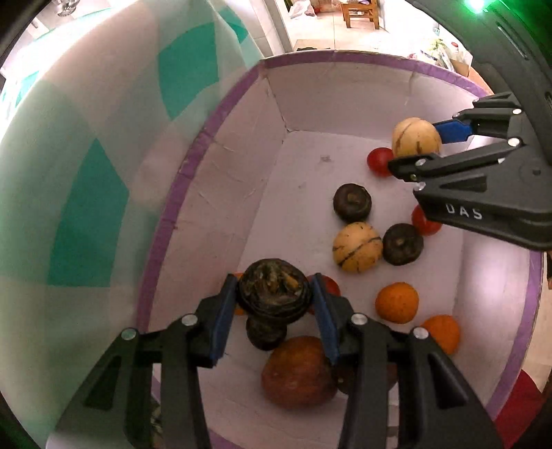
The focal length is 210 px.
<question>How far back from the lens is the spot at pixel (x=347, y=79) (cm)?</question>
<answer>16.7 cm.</answer>
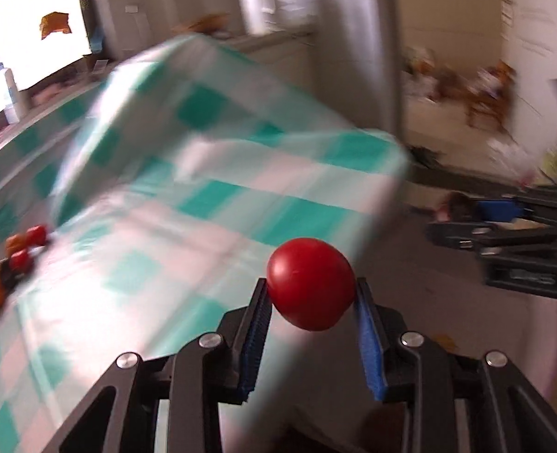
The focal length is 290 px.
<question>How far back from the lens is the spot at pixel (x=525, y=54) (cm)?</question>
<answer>103.1 cm.</answer>
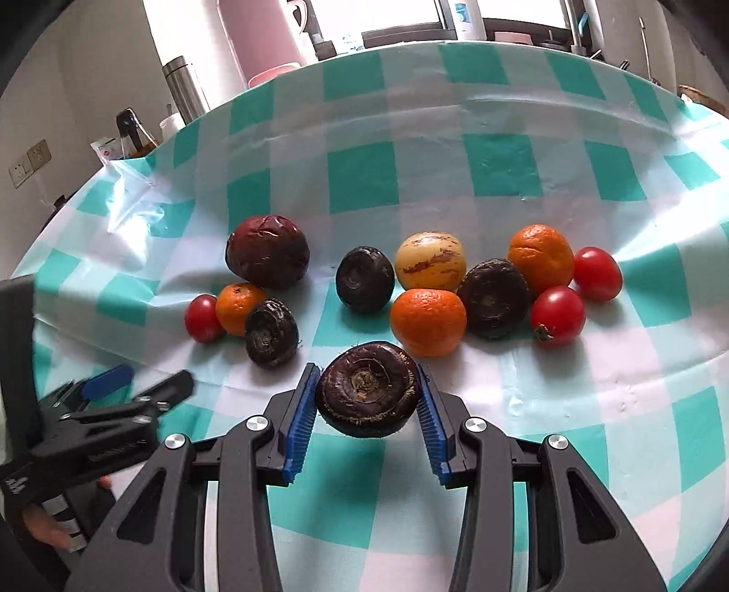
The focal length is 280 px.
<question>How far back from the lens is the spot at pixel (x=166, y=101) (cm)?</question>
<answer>36.6 cm.</answer>
